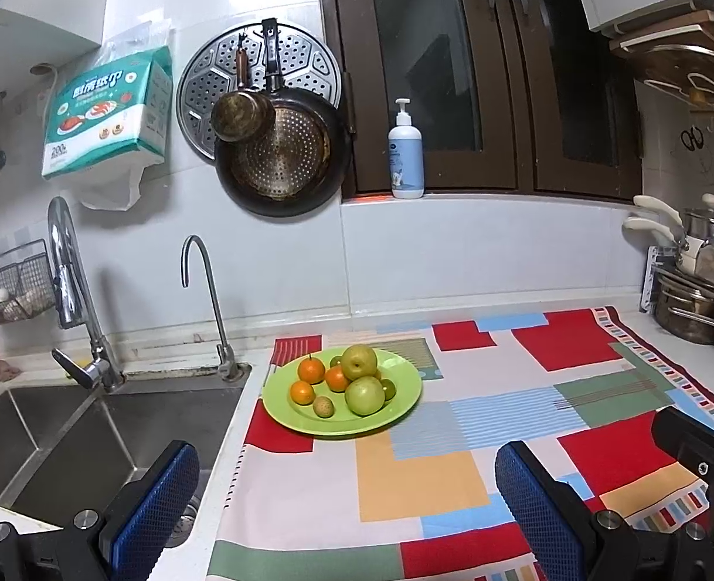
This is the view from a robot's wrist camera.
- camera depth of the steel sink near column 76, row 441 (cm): 43
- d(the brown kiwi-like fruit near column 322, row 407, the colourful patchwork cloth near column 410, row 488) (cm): 16
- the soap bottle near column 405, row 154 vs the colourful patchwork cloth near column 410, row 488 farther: soap bottle
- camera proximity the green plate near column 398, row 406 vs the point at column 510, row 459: point at column 510, row 459
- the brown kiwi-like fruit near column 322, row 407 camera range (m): 0.44
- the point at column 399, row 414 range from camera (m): 0.42
